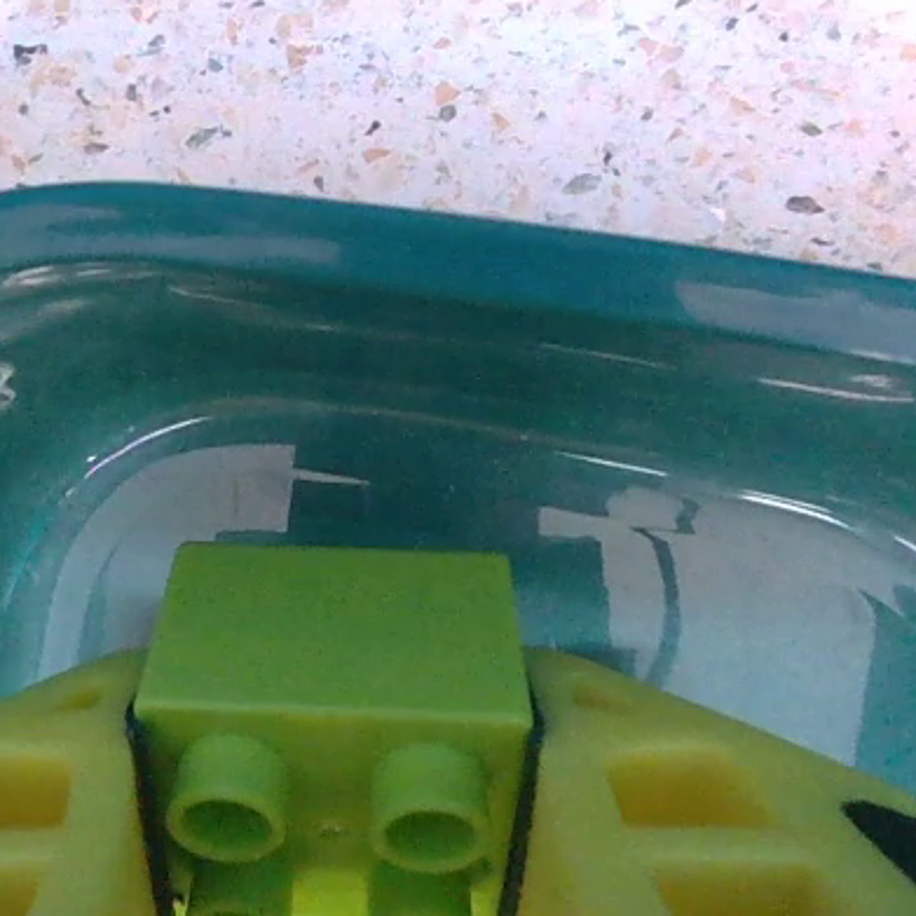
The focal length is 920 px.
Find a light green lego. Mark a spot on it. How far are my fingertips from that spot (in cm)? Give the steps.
Where the fingertips would meet: pixel (338, 703), depth ≈ 9.3 cm
Light green lego: pixel (333, 711), depth ≈ 7.3 cm
Ahead = object depth - fingertip depth = 7.3 - 9.3 = -2.0 cm
Right of the fingertips ≈ -0.1 cm
Down from the fingertips ≈ -0.7 cm
Straight-line distance = sqrt(ahead^2 + right^2 + down^2) = sqrt((-2.0)^2 + (-0.1)^2 + (-0.7)^2) = 2.1 cm
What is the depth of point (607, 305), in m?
0.074
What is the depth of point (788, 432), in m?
0.108
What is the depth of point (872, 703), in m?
0.114
